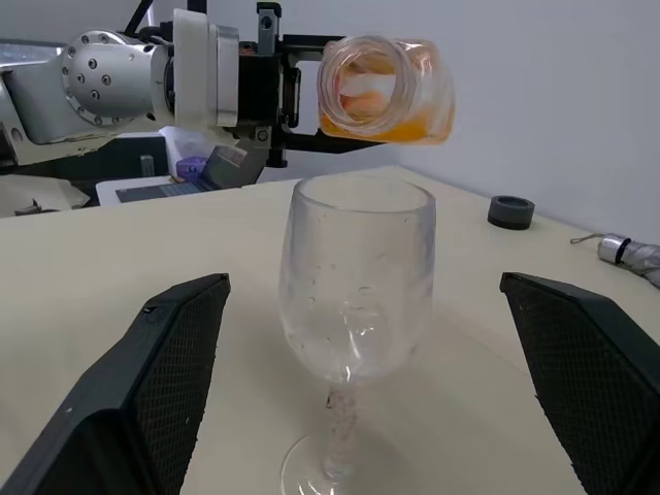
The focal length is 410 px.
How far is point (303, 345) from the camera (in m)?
0.182
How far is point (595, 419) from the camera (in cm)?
6.8
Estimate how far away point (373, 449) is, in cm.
26.1
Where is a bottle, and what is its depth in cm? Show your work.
Position in the image: (369, 71)
Edge pixels: (384, 142), (388, 39)
Size in pixels = √((388 - 384)² + (142 - 39)²) = 103 px
Physical size ≈ 4.4 cm
Distance from the camera = focal length × physical size / size in pixels = 410 × 4.4 / 103 = 17.5 cm
